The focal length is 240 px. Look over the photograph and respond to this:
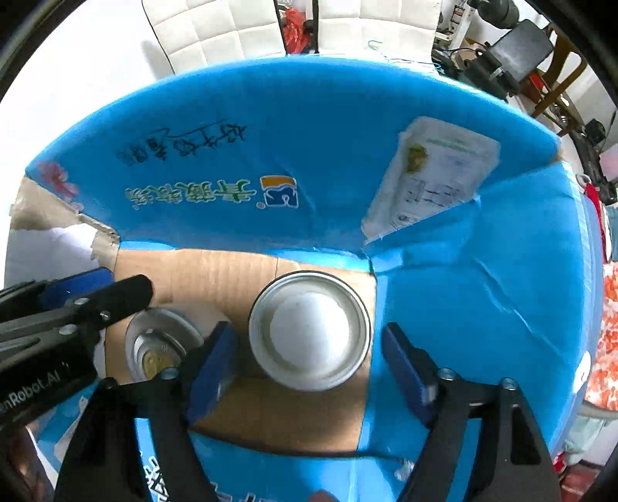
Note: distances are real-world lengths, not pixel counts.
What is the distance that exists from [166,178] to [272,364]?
0.11m

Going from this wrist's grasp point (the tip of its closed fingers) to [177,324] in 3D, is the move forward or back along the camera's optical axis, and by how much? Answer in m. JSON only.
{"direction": "back", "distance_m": 0.023}

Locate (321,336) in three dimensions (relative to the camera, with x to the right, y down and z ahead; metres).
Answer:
(0.008, 0.040, 0.122)

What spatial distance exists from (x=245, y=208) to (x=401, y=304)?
0.10 meters

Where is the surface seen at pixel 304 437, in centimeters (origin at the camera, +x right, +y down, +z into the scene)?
(-0.1, 12.5, 13.6)

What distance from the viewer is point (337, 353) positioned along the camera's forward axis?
0.396 feet

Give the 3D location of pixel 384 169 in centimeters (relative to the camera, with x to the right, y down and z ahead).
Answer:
(2.9, -3.4, 8.1)

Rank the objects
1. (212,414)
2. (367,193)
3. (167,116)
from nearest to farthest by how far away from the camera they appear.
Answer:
1. (167,116)
2. (367,193)
3. (212,414)

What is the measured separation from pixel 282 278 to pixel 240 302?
49mm

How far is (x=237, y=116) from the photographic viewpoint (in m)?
0.07

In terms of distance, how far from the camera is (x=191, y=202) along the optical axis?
4.44 inches

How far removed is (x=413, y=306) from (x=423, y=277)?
0.02 meters

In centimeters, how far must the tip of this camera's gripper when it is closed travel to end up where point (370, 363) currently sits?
5.1

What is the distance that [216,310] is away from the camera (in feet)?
0.47

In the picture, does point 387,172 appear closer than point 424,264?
Yes

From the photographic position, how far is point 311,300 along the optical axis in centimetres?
12.4

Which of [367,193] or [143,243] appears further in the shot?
[143,243]

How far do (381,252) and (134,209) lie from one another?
156mm

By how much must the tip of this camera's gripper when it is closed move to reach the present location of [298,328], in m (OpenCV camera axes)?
(-0.006, -0.001, -0.006)

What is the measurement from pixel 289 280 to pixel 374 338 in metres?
0.07

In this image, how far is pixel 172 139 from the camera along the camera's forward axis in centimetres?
7.5

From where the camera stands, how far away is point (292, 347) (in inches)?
4.79

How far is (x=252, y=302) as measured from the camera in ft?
0.50

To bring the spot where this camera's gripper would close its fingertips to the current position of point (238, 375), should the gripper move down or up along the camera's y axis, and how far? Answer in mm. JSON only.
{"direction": "down", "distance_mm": 41}

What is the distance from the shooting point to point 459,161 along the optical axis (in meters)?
0.07

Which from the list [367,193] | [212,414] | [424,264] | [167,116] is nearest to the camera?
[167,116]

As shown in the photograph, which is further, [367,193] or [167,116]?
[367,193]
